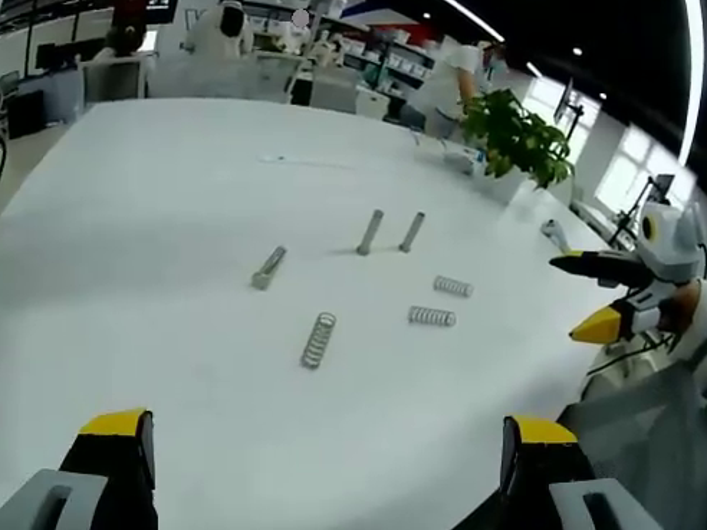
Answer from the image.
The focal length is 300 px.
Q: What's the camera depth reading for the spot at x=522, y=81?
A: 176.5 in
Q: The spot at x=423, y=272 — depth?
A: 15.4 in
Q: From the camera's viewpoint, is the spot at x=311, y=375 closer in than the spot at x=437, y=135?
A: yes
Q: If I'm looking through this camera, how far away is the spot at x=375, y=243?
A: 16.0 in
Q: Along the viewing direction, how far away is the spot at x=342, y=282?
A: 12.7 in
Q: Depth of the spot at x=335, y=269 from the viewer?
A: 13.2 in
